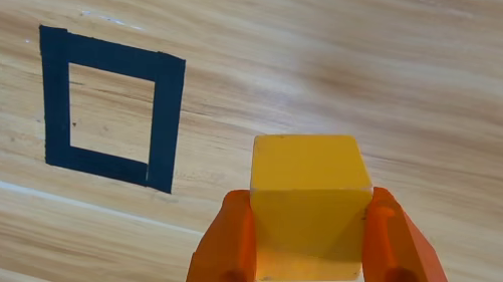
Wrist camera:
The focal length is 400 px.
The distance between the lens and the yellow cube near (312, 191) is 5.0 in.
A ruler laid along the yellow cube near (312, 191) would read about 2.2 in.
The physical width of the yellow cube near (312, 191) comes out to 1.5 in.
